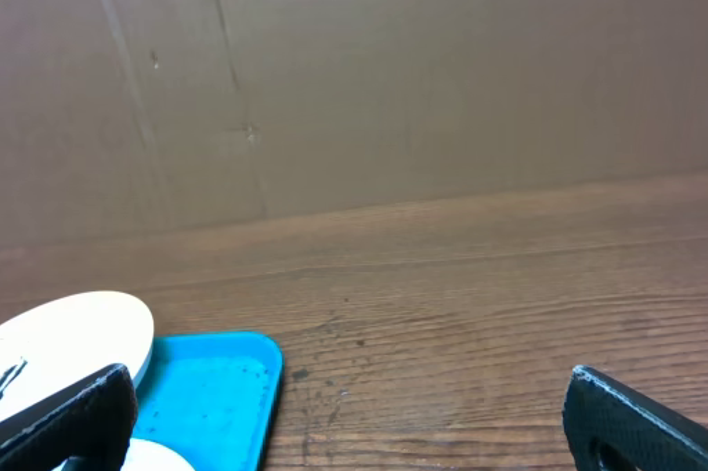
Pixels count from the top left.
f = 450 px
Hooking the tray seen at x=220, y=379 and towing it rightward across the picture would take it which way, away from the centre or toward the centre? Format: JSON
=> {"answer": "toward the centre"}
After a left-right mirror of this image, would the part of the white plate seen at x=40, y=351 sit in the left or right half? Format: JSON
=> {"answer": "right"}
